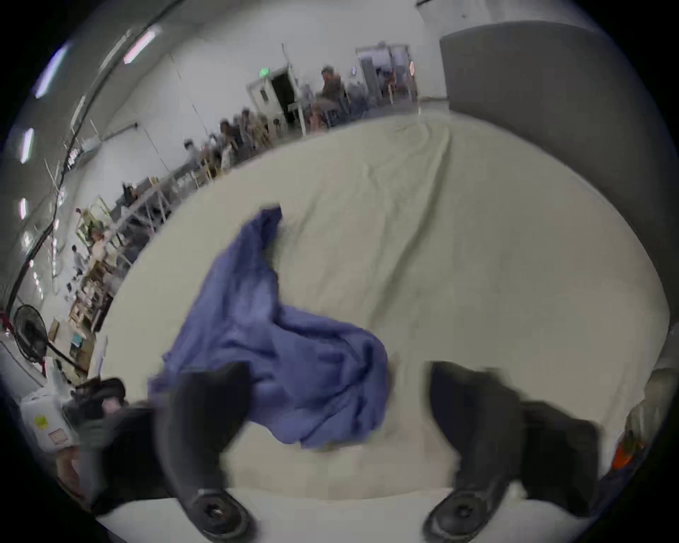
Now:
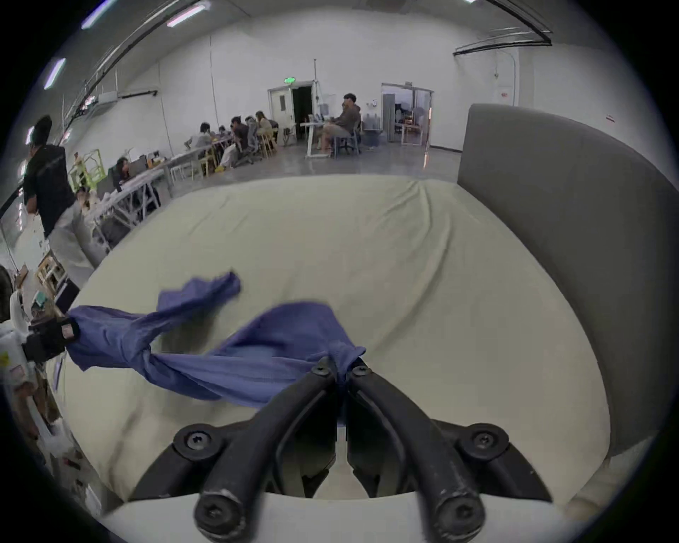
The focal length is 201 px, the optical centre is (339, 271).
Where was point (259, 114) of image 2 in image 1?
[245, 111]
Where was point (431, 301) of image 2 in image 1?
[447, 170]
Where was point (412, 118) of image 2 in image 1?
[396, 78]
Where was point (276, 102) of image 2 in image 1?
[258, 96]
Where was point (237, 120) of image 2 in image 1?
[226, 123]
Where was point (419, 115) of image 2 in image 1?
[402, 73]
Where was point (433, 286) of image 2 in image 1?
[444, 163]
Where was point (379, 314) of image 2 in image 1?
[404, 183]
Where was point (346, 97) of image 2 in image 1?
[324, 71]
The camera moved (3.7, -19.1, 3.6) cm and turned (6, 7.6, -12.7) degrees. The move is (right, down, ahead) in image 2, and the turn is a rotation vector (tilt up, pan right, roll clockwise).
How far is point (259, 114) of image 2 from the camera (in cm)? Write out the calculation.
Same point in image 1: (245, 111)
Lens distortion: too large to triangulate
Depth by eye ~ 389.5 cm
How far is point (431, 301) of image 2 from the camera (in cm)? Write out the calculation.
Same point in image 1: (447, 170)
Lens distortion: too large to triangulate
Depth by eye ~ 38.0 cm
